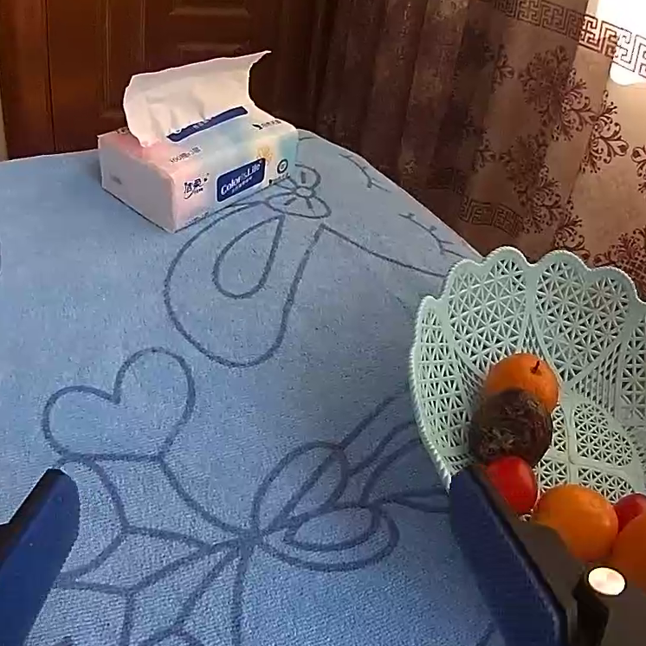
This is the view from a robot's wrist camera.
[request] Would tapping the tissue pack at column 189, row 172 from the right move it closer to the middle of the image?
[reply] no
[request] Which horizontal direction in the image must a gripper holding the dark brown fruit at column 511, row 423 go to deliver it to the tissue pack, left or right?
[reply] left
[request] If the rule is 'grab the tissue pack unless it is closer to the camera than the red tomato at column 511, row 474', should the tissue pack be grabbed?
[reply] yes
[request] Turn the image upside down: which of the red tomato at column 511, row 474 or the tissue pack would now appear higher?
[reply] the red tomato
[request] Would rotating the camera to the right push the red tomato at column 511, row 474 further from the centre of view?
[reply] no
